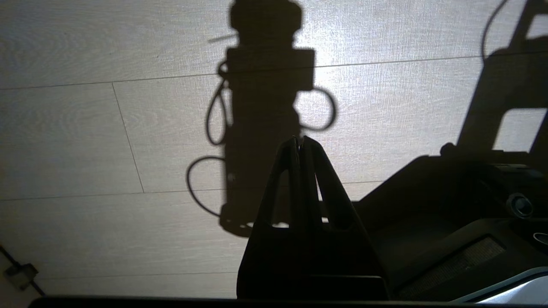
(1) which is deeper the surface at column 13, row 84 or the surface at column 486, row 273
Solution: Probably the surface at column 13, row 84.
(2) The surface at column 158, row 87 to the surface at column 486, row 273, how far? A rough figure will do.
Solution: About 47 cm, straight-line.
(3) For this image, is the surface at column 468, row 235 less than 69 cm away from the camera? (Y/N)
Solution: Y
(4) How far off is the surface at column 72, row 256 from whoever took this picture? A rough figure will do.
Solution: Looks like 57 cm.
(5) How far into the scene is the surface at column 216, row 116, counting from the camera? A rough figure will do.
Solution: It's 44 cm away.
